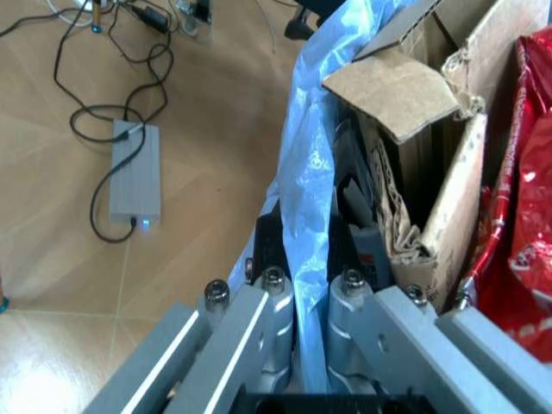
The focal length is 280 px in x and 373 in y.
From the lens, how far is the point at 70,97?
883 mm

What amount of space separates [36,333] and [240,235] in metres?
0.558

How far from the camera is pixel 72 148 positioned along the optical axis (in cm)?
82.6

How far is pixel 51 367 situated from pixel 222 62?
102.9 centimetres

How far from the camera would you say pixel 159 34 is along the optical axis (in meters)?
1.157

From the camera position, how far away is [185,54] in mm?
1178

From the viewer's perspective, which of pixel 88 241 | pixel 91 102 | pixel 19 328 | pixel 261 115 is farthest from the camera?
pixel 261 115

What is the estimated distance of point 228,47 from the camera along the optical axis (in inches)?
52.05

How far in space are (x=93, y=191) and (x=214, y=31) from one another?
2.706 ft

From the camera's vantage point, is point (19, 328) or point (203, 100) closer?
point (19, 328)

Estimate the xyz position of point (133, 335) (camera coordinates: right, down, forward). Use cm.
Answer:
(-36.2, 23.7, 71.6)

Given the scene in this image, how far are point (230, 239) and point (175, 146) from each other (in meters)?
0.318

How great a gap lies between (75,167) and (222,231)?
448 mm

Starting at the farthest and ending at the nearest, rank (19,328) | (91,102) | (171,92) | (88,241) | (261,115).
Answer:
(261,115), (171,92), (91,102), (88,241), (19,328)

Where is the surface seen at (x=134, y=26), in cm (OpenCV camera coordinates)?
(-56.1, -55.8, 111.7)

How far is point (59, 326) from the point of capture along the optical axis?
0.656 meters

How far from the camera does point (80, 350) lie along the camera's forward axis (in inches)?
25.86

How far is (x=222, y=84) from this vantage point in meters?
1.208

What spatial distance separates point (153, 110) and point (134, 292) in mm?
504

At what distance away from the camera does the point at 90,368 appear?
2.144 feet

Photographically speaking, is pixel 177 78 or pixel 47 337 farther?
pixel 177 78

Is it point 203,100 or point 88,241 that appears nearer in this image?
point 88,241

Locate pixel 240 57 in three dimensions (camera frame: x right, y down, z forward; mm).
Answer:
(-163, -549, 1331)
